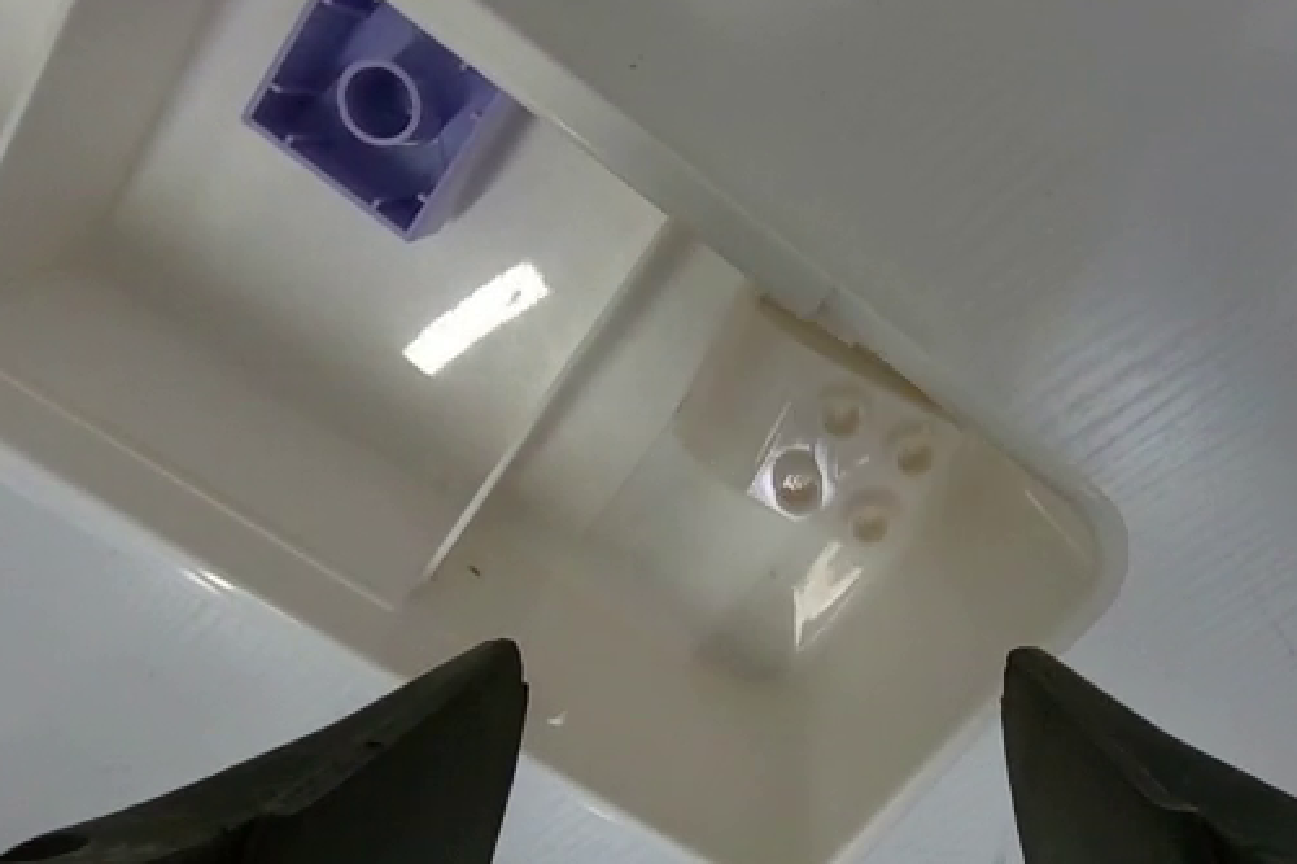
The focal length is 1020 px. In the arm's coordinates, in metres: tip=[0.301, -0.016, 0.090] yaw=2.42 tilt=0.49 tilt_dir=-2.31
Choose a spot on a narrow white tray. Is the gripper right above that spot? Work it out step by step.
Narrow white tray: pixel (802, 782)
Where the gripper would land: (770, 498)
Error right in the image ~ 0.006 m
Error up in the image ~ -0.048 m
Image right, in the arm's axes = (cos(yaw), sin(yaw)) = (cos(2.42), sin(2.42)) = (-0.751, 0.661)
Image up, in the arm's axes = (-sin(yaw), cos(yaw)) = (-0.661, -0.751)
Move = error right * image right + error up * image up = 0.006 * (-0.751, 0.661) + (-0.048) * (-0.661, -0.751) = (0.027, 0.040) m
New position = tip + move = (0.301, -0.016) + (0.027, 0.040) = (0.328, 0.024) m
Length of the move = sqrt(0.027**2 + 0.040**2) = 0.048 m
Lined up (within 0.02 m)? 0.048 >= 0.02, so no
